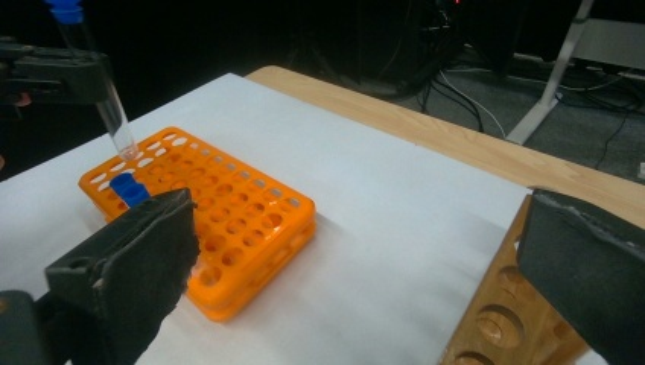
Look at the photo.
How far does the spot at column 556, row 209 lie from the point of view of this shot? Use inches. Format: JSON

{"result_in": 2.8}

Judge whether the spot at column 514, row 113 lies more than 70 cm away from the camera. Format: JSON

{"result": true}

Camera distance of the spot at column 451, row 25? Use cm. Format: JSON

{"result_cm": 172.2}

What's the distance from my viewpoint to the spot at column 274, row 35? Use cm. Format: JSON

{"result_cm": 149.9}

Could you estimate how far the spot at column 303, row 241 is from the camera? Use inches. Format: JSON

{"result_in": 12.0}

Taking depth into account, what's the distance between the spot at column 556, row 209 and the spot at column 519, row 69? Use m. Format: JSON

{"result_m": 2.116}

